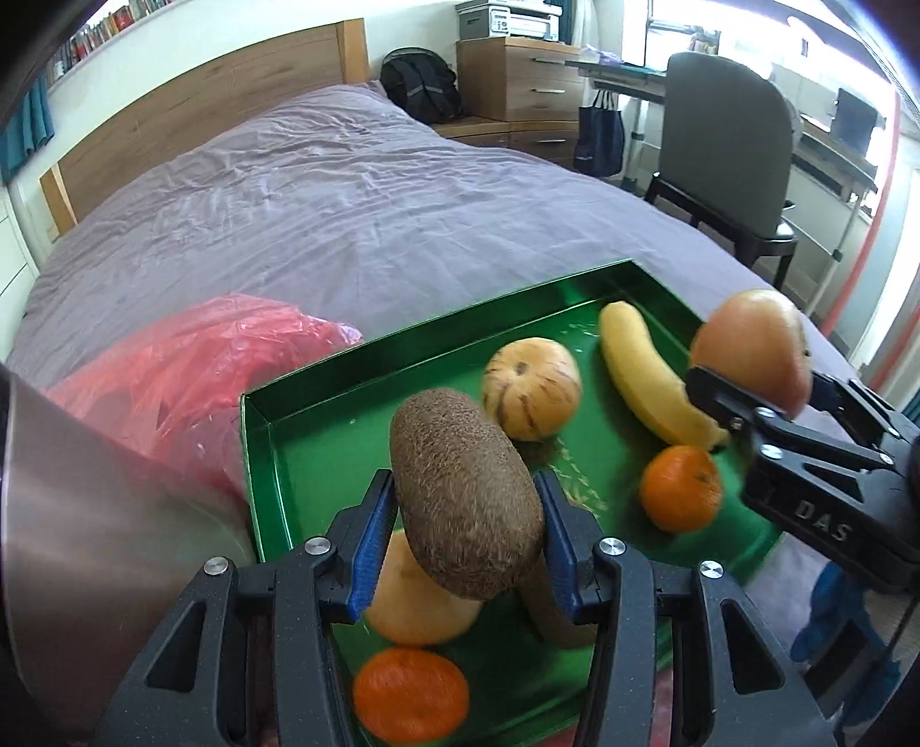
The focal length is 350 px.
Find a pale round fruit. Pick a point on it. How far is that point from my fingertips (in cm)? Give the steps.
Where the fingertips would meet: pixel (461, 480), depth ≈ 13.1 cm
Pale round fruit: pixel (532, 385), depth ≈ 16.6 cm
Forward = object depth - fingertip depth = 16.6 - 13.1 = 3.5 cm
Right of the fingertips ≈ 3.4 cm
Down from the fingertips ≈ -3.6 cm
Distance = √(forward² + right² + down²) = √(3.5² + 3.4² + (-3.6)²) = 6.1 cm
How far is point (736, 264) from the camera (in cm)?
31.8
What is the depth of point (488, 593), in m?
0.085
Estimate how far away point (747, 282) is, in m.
0.286
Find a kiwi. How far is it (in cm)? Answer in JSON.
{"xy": [471, 509], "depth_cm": 8.8}
